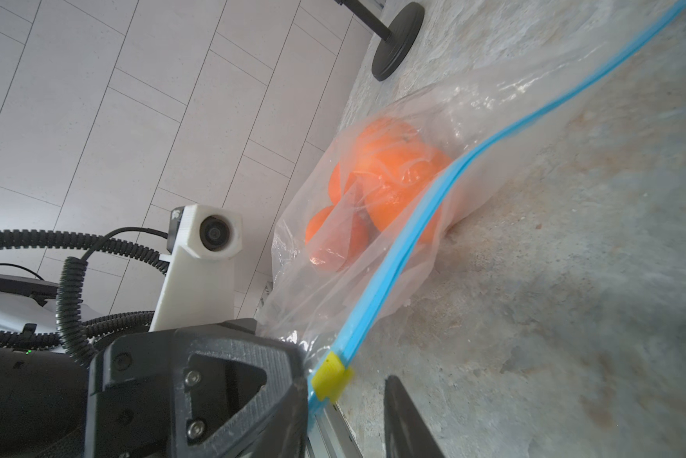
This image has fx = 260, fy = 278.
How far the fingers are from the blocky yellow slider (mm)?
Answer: 9 mm
